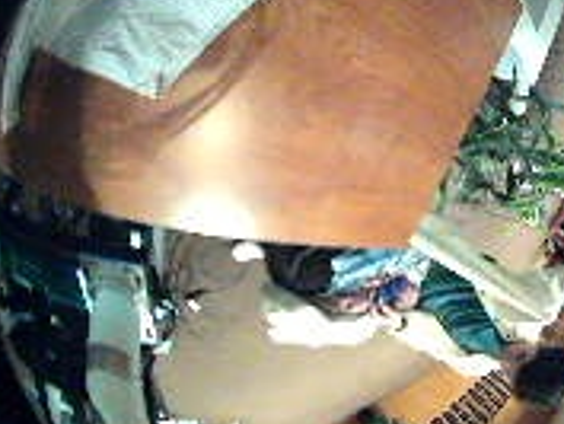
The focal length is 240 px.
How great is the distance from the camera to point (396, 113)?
303 millimetres

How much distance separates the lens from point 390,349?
97.66 inches

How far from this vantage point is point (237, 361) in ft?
5.716

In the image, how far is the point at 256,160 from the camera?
0.307m

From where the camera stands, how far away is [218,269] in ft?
4.288

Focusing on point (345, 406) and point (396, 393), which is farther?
point (396, 393)

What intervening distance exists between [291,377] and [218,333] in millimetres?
1015

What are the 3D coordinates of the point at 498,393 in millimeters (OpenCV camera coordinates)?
(3681, 4005, 2790)

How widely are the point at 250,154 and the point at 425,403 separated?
17.265 ft

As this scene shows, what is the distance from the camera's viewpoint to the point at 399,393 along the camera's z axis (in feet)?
11.690

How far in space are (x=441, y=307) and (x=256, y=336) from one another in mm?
1310

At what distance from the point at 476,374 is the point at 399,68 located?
0.975 m

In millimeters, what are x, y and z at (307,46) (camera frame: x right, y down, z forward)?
(12, -186, 246)

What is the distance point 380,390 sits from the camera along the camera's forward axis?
3179 millimetres

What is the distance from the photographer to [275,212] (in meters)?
0.349

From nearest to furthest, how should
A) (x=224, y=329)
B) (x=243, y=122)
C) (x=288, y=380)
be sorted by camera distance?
1. (x=243, y=122)
2. (x=224, y=329)
3. (x=288, y=380)

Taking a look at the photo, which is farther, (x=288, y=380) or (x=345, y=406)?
(x=345, y=406)

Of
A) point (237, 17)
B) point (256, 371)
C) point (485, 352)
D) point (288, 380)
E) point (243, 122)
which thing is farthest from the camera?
point (288, 380)

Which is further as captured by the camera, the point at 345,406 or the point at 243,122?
the point at 345,406

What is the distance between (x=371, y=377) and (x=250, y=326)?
2.249 metres

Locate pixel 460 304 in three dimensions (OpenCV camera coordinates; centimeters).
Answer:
(56.9, 34.6, 63.8)

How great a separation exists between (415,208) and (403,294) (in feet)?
1.341

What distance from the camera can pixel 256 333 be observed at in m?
1.636
